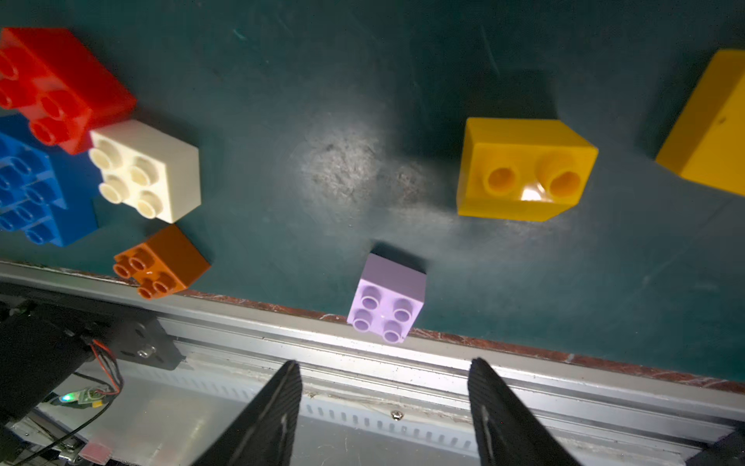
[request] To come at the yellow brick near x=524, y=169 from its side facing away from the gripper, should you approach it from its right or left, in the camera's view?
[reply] right
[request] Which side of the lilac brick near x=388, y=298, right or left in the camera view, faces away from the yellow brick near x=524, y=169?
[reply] left
